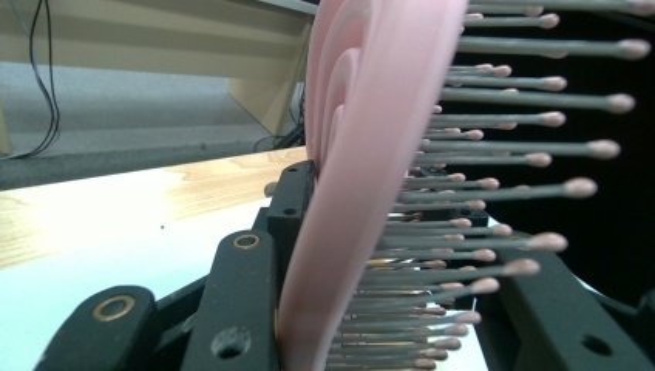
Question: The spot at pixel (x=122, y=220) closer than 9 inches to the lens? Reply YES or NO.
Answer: NO

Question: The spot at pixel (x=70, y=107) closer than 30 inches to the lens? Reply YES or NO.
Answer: NO

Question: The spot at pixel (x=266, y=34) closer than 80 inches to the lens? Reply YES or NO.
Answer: YES

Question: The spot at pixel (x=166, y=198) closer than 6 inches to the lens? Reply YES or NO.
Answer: NO

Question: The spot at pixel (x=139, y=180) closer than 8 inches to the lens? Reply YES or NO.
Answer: NO

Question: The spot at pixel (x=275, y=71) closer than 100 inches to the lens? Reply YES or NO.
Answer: YES

